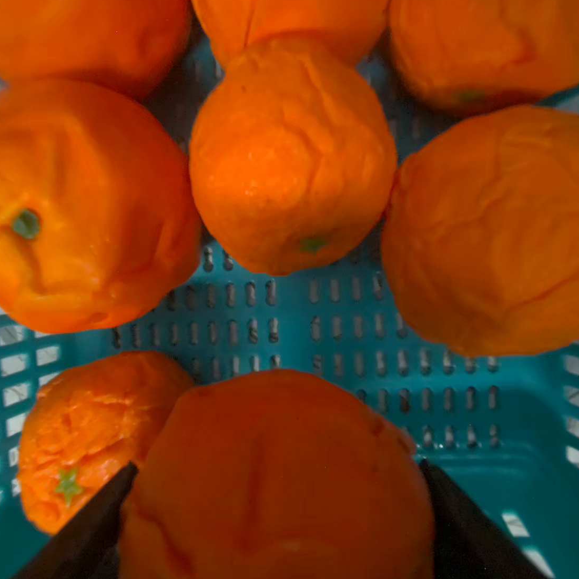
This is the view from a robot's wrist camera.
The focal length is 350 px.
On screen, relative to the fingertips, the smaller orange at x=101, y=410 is higher.
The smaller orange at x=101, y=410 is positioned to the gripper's left.
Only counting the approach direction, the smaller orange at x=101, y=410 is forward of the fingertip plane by 2.5 centimetres.
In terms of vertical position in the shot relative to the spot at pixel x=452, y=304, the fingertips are further down.
